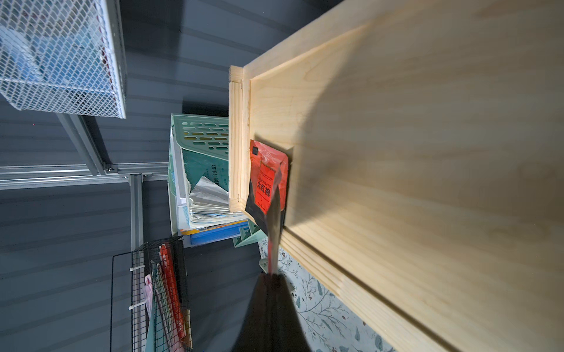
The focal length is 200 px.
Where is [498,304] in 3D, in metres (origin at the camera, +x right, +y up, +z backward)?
(0.085, -0.047, -0.074)

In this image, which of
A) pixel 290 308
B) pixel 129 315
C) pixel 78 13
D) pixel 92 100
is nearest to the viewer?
pixel 290 308

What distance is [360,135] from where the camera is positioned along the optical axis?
4.70 inches

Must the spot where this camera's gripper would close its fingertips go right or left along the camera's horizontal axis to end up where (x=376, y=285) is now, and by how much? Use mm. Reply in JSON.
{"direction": "right", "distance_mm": 60}

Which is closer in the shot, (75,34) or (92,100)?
(75,34)

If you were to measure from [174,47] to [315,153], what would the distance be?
0.350m

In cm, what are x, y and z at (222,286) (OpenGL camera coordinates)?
(-17.0, -35.6, -66.1)

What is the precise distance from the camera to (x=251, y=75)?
235mm

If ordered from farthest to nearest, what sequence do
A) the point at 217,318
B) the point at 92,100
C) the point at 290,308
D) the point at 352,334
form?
1. the point at 217,318
2. the point at 352,334
3. the point at 92,100
4. the point at 290,308

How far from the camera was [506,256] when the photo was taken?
0.238 ft

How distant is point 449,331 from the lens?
0.087 m

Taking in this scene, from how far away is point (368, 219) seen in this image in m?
0.117

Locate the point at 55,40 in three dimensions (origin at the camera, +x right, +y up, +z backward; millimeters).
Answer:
(-204, 116, -184)

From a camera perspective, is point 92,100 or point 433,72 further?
point 92,100

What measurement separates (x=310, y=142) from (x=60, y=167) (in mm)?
742

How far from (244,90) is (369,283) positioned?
0.229m

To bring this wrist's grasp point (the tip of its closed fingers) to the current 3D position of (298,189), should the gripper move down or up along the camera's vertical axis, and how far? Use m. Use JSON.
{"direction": "up", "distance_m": 0.037}

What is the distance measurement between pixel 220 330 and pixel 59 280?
441mm

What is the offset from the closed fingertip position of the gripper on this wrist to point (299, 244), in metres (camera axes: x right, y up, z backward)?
(0.022, -0.008, -0.077)

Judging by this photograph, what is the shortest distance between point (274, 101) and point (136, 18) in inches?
10.88

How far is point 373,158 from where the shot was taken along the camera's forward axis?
0.113 metres

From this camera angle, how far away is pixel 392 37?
10.1 cm

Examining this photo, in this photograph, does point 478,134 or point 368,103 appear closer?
point 478,134

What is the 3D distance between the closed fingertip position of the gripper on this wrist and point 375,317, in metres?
0.068

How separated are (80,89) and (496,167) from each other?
354mm

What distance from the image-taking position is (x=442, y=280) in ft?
0.291

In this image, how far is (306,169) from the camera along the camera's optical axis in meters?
0.162
